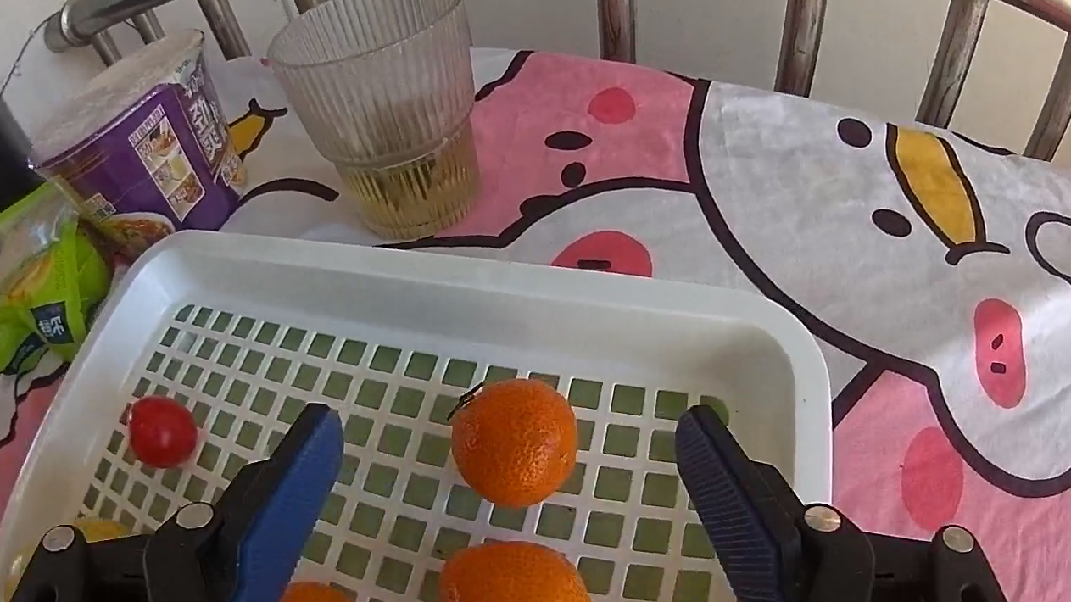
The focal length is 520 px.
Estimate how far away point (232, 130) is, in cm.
36.5
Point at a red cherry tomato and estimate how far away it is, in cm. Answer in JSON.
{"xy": [163, 430], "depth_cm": 16.6}
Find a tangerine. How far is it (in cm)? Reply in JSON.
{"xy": [515, 443], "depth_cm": 13.9}
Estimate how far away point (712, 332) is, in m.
0.165
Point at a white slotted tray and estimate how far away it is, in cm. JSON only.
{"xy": [424, 271], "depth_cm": 19.2}
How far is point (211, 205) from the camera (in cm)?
27.8
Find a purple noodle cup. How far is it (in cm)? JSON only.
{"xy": [148, 140], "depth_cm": 22.1}
